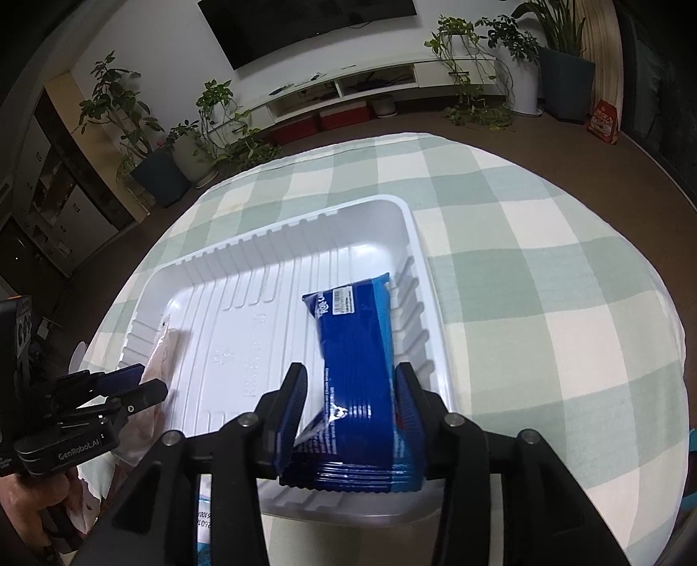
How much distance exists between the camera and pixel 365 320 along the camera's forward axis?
0.13 m

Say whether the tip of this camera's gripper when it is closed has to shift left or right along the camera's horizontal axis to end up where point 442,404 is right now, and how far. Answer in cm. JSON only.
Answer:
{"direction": "right", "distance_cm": 3.1}

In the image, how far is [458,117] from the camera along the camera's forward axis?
1224 millimetres

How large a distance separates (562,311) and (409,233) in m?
0.10

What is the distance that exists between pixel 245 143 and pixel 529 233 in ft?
6.51

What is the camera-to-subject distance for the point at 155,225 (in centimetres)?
185.2

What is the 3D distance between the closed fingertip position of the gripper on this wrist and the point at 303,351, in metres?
0.04

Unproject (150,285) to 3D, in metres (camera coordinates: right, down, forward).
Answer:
(-0.202, -0.016, 0.217)

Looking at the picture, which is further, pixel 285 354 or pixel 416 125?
pixel 416 125

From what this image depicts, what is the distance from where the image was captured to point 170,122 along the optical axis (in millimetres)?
1481

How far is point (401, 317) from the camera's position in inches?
5.63

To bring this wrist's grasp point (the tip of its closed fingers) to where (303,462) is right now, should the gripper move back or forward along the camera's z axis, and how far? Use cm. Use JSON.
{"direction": "back", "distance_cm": 3.6}

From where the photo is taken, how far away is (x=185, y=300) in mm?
221

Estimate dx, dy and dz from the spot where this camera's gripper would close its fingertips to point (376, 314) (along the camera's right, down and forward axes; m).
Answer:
(0.013, -0.030, 0.004)

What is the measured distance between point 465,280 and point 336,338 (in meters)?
0.08

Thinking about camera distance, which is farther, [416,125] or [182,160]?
[182,160]

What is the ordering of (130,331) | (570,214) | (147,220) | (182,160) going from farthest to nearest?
(147,220), (182,160), (130,331), (570,214)

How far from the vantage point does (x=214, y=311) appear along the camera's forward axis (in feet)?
0.65

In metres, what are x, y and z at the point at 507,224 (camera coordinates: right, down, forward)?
(0.112, -0.055, 0.160)

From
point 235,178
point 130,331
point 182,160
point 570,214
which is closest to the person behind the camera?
point 570,214

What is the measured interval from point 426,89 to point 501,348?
1973mm

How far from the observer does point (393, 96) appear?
1.42m

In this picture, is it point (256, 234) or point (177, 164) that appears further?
point (177, 164)

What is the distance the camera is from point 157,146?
1.60m

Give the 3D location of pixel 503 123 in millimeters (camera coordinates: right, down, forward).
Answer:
(908, -1044, 1110)

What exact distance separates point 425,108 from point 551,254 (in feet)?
6.28

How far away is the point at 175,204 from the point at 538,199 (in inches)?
101.11
